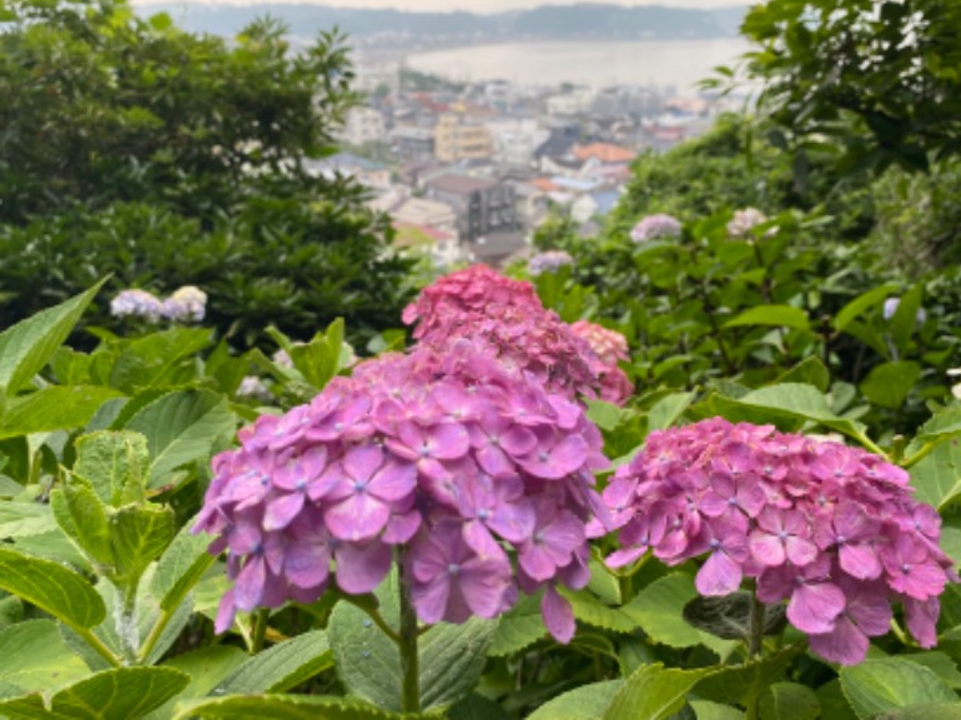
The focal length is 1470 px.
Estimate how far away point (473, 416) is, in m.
0.648
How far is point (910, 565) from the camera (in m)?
0.664
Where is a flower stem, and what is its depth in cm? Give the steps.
Location: (408, 647)
Endpoints: (398, 561), (412, 711)
Span in pixels = √((412 - 398)² + (711 - 561)²) = 151 px
Physical span ≈ 6.6 cm
Distance from the camera = focal length × physical span / span in pixels = 1470 × 6.6 / 151 = 64.3 cm
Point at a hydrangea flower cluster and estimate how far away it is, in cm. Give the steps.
Location: (415, 492)
Endpoints: (202, 512), (607, 464)
Span in pixels = √((607 - 202)² + (512 - 464)²) = 408 px
Physical span ≈ 17.9 cm
Distance from the camera = focal length × physical span / span in pixels = 1470 × 17.9 / 408 = 64.5 cm
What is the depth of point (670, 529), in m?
0.669
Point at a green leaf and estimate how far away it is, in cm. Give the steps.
Location: (786, 409)
Endpoints: (710, 397), (864, 426)
Span in pixels = √((864 - 710)² + (426 - 397)²) = 157 px
Physical span ≈ 7.5 cm
Distance from the camera = focal length × physical span / span in pixels = 1470 × 7.5 / 157 = 70.2 cm
